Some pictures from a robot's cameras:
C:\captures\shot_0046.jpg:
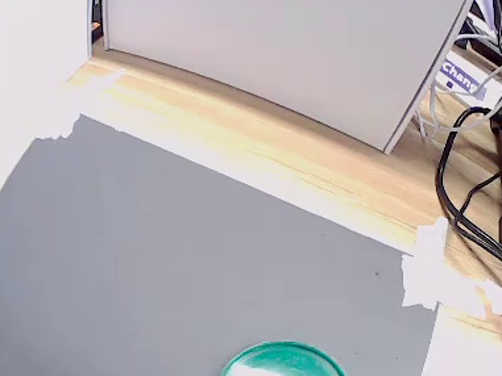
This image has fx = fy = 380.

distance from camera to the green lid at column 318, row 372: 21 centimetres
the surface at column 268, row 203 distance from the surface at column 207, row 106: 11 centimetres
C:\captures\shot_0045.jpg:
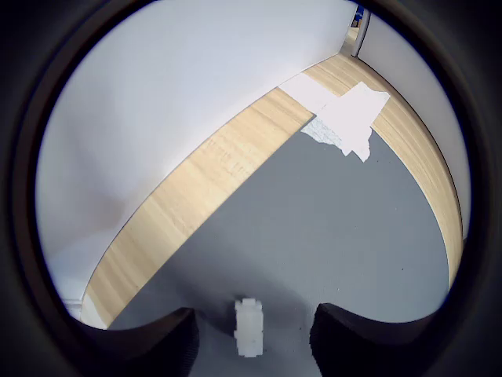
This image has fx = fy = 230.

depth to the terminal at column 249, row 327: 8 centimetres
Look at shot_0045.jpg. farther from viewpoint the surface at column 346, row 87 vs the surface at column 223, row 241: the surface at column 346, row 87
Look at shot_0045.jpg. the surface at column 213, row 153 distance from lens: 12 centimetres
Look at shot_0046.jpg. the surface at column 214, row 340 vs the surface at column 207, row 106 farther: the surface at column 207, row 106
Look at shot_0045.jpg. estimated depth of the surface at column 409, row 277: 10 centimetres
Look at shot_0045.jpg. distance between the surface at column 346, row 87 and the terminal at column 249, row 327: 17 centimetres
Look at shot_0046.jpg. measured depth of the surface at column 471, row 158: 34 centimetres
